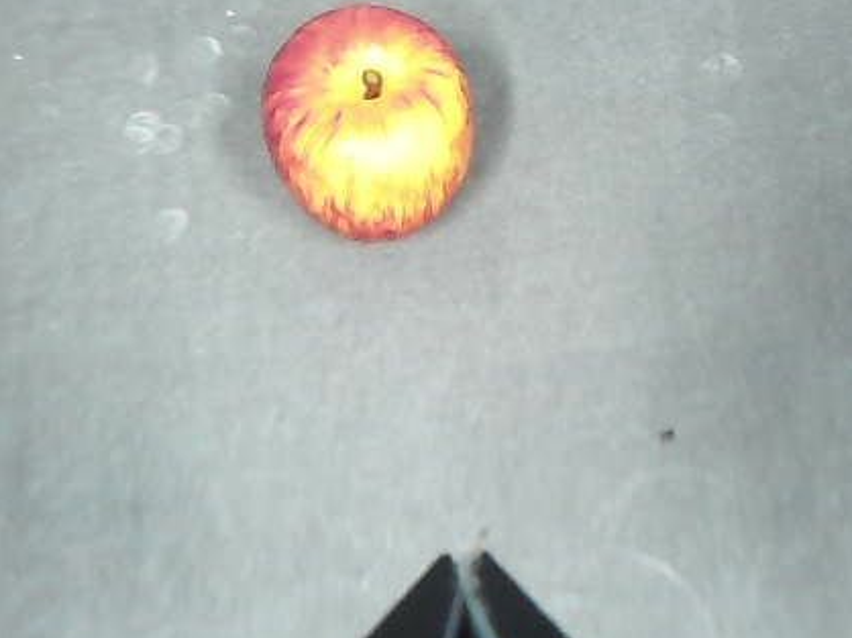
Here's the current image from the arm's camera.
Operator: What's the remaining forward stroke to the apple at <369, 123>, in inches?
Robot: 8.1 inches
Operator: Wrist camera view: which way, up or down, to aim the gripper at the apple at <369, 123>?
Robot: up
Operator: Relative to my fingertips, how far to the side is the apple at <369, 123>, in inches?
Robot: left 1.3 inches
